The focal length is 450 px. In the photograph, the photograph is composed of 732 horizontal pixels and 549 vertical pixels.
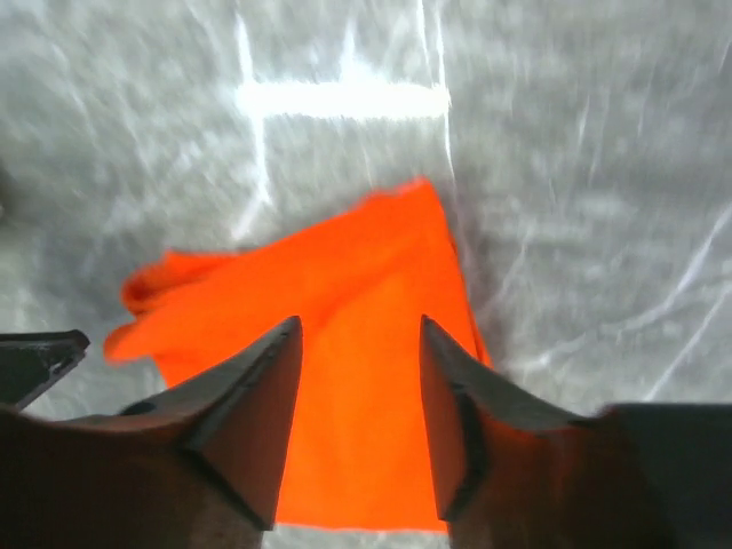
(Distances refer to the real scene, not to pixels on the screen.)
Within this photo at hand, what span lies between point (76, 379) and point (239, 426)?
1.248 feet

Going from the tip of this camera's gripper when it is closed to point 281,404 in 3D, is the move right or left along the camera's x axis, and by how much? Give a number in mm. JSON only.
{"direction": "left", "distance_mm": 20}

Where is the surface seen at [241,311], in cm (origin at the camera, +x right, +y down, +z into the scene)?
(-8.0, 2.4, 27.0)

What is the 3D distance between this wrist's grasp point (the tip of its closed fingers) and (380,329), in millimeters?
113

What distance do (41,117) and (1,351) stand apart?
16.4 centimetres

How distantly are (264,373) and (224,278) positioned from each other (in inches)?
7.43

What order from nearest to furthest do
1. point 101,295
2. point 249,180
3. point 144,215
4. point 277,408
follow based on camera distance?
point 277,408
point 249,180
point 144,215
point 101,295

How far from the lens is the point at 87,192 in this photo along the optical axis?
310 millimetres

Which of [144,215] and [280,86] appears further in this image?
[144,215]

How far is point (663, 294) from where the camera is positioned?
0.23 m

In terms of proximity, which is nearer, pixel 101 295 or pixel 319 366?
pixel 319 366

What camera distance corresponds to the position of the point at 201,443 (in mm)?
67

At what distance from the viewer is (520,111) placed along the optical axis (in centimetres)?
21.8

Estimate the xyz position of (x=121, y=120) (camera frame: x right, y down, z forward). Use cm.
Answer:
(-16.1, -9.6, 28.3)

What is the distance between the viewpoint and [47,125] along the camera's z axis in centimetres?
30.0

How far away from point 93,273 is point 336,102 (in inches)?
9.12

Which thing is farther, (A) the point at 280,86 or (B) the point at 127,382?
(B) the point at 127,382

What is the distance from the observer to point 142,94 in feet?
0.90

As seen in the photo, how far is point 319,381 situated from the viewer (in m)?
0.28

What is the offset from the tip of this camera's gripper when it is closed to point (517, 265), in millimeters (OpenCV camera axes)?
(83, -22, 95)

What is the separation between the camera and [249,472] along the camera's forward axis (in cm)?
9.1

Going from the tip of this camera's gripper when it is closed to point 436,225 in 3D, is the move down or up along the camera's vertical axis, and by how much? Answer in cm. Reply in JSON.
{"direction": "up", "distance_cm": 4.2}

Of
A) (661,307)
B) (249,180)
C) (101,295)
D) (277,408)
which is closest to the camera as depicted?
(277,408)

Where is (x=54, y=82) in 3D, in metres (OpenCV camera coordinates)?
(-0.207, -0.122, 0.287)

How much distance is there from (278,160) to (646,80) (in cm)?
19.0

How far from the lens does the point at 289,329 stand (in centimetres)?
13.2

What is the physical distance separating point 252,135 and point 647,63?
0.20m
